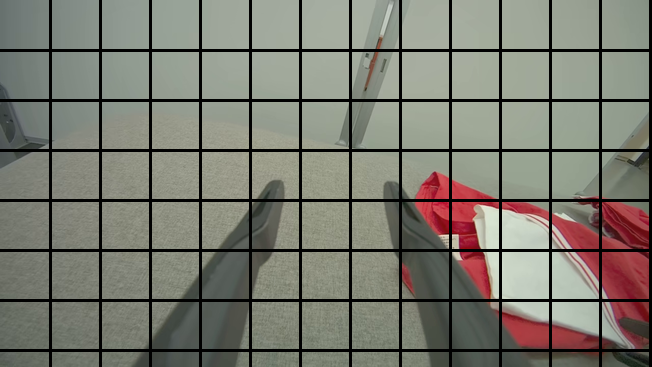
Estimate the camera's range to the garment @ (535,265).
~22.2 cm
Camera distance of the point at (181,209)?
~24.1 cm
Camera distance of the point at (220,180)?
~29.0 cm
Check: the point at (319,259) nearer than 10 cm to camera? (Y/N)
N
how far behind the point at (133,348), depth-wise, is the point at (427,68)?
~54.3 cm
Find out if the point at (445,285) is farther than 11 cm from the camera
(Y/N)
N
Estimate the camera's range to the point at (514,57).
~67.7 cm
